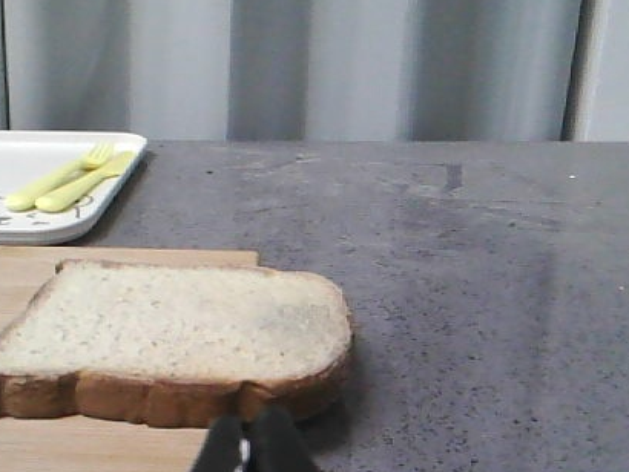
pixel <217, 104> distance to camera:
76.2cm.
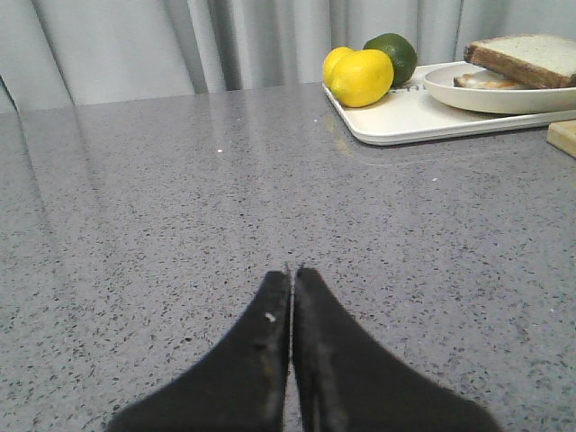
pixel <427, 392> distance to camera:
6.5cm.
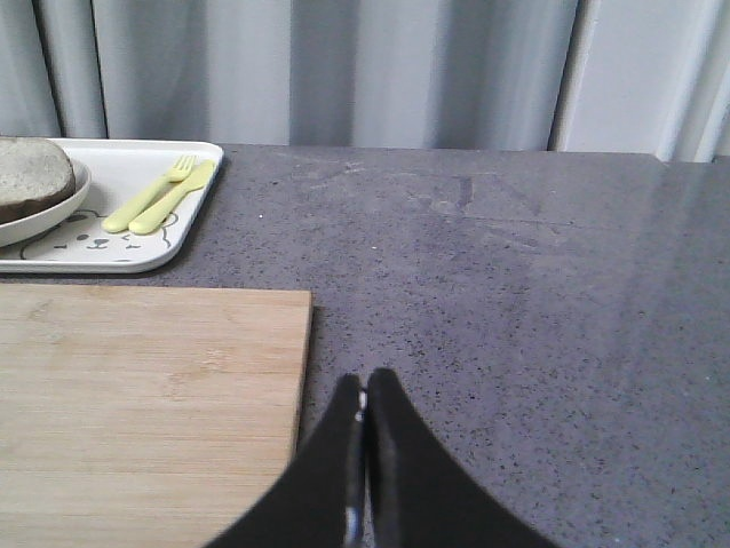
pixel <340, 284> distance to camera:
43.8cm.
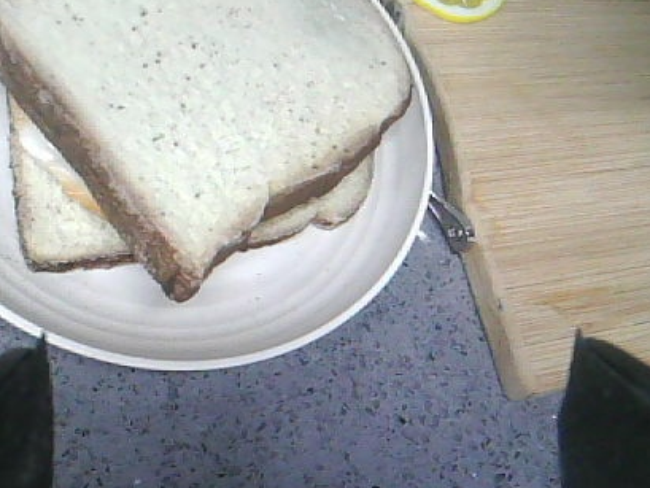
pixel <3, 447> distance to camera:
8.8cm.
